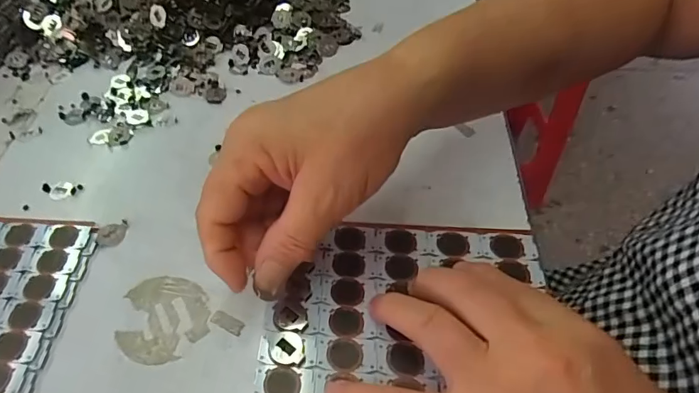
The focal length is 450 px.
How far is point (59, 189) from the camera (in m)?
0.305
